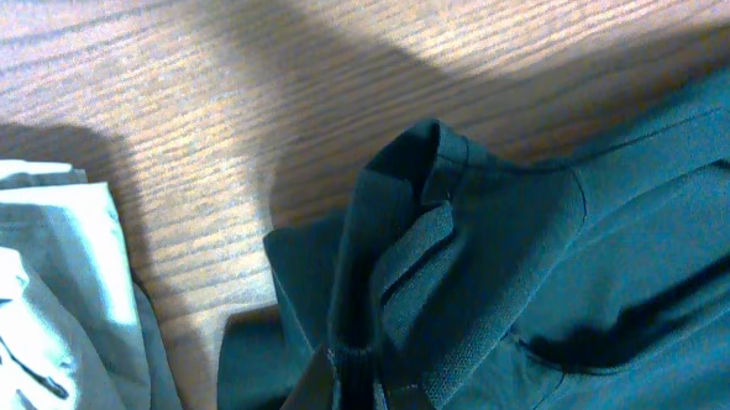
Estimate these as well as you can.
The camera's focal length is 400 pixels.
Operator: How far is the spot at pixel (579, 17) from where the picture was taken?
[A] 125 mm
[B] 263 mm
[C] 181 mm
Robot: B
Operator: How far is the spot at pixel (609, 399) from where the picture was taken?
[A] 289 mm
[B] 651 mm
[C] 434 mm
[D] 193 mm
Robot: A
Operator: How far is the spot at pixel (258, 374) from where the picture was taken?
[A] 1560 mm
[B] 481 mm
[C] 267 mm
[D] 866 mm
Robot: C
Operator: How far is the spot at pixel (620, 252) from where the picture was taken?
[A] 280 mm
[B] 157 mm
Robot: A
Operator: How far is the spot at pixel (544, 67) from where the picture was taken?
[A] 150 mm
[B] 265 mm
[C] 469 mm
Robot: B
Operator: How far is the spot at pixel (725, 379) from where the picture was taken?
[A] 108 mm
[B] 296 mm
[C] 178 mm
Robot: B
